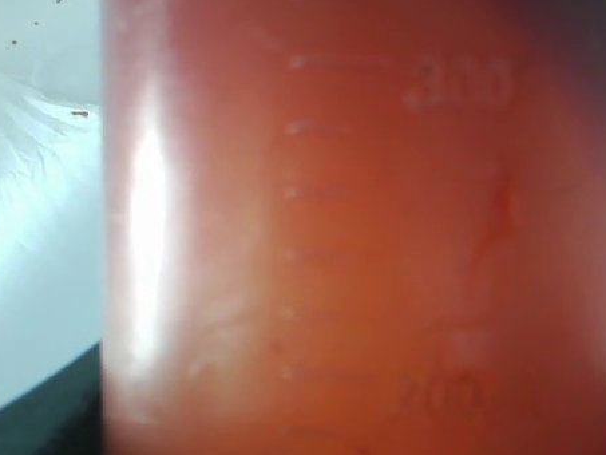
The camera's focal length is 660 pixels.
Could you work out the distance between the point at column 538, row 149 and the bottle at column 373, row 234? 0.019m
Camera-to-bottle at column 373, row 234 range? 0.066m
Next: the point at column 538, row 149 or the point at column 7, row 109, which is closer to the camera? the point at column 538, row 149
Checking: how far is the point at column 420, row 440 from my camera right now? 0.069m
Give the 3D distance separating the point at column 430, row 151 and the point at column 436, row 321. 0.017m
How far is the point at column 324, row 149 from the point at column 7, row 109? 0.506m
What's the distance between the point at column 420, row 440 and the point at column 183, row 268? 0.031m
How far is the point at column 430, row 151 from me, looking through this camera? 0.065m
